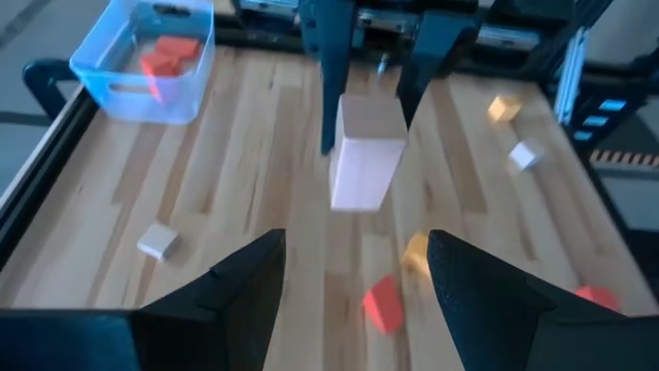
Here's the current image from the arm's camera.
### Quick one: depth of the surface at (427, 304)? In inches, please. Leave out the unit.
14.3

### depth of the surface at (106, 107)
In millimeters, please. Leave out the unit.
434

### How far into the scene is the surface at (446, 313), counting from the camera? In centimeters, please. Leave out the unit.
9.4

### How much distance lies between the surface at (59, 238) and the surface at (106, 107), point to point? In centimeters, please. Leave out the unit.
18.0

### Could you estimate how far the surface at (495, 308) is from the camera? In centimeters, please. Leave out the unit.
7.2

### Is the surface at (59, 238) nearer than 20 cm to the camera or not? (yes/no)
no

